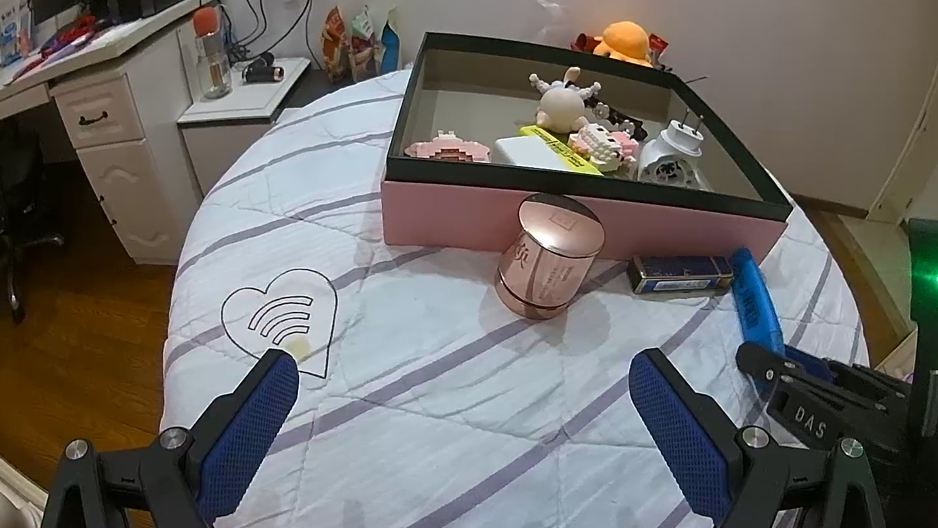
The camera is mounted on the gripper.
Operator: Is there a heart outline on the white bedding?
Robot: Yes, a heart outline with curved lines inside it is on the bedding.
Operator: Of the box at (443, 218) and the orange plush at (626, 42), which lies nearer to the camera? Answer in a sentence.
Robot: Of the box at (443, 218) and the orange plush at (626, 42), the one in front from the camera's view is the box.
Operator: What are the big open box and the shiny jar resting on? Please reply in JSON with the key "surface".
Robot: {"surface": "a white quilted cover with purple-grey stripes"}
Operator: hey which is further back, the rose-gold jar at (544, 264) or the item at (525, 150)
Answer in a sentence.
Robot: From the camera's viewpoint, the farther of the rose-gold jar at (544, 264) and the item at (525, 150) is the item at (525, 150).
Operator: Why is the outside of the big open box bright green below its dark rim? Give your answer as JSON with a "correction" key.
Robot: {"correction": "The outside of the box isn't green; it is pink below the dark rim."}
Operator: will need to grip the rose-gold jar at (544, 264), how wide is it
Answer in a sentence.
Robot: From the image, the width of the rose-gold jar at (544, 264) is estimated at 4.1 cm.
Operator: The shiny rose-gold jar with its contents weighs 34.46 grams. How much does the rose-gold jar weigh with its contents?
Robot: The rose-gold jar weighs 34.46 grams with its contents.
